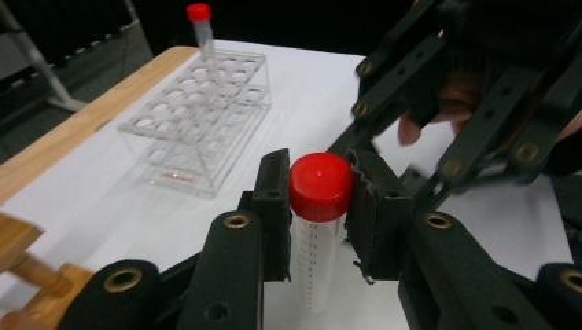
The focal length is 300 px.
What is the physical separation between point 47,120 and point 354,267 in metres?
1.79

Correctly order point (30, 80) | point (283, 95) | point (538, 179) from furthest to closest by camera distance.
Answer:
point (30, 80) > point (283, 95) > point (538, 179)

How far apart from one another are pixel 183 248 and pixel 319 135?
0.613ft

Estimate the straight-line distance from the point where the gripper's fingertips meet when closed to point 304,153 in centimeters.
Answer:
21.4

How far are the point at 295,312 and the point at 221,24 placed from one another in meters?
1.29

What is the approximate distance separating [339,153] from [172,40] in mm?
1466

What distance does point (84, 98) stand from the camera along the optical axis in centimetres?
159.4

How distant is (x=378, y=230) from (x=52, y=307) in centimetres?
24.8

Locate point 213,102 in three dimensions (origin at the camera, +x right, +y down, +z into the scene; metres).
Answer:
(-0.074, -0.060, 0.284)

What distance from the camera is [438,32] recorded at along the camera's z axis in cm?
14.4

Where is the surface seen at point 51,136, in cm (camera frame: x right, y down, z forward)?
(-32.9, -4.0, 40.6)

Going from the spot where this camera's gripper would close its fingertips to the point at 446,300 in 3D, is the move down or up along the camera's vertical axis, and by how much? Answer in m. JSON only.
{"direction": "down", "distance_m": 0.017}

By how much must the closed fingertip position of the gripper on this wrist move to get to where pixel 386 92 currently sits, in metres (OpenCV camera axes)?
(0.035, -0.042, 0.027)

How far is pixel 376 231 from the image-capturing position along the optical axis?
0.246 ft

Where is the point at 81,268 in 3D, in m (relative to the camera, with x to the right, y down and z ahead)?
(-0.163, 0.080, 0.230)

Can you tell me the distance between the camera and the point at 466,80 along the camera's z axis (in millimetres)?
147

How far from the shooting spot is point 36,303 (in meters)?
0.21

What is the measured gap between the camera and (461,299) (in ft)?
0.16

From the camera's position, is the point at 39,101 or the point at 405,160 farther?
the point at 39,101

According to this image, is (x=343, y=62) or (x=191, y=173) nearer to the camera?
(x=191, y=173)

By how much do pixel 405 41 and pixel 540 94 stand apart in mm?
61

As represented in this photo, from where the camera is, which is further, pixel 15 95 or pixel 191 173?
pixel 15 95

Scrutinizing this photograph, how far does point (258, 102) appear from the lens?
383 millimetres

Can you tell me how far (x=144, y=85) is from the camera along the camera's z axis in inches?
19.20

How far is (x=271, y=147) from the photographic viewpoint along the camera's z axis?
0.34 meters

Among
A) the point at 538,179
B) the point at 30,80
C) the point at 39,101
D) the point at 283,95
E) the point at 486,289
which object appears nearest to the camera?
the point at 486,289

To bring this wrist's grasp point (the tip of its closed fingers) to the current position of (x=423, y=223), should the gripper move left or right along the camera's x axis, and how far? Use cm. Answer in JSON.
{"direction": "right", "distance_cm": 2.1}
